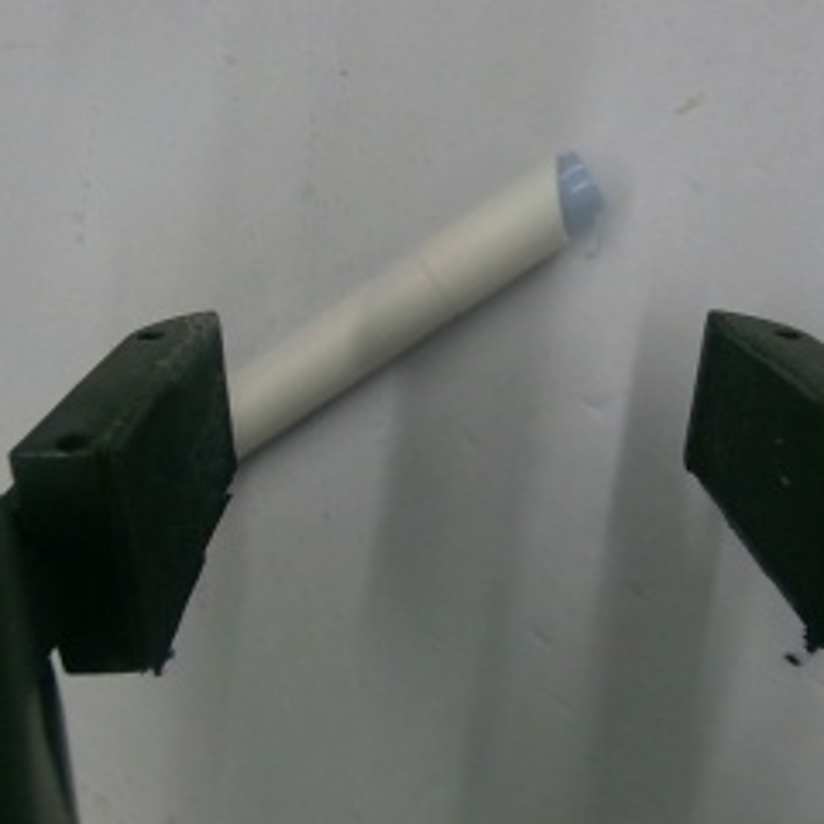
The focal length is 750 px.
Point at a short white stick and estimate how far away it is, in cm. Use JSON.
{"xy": [399, 300], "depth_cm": 12.0}
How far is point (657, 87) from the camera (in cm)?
11.6
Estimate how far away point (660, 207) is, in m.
0.12
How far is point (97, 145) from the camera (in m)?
0.14
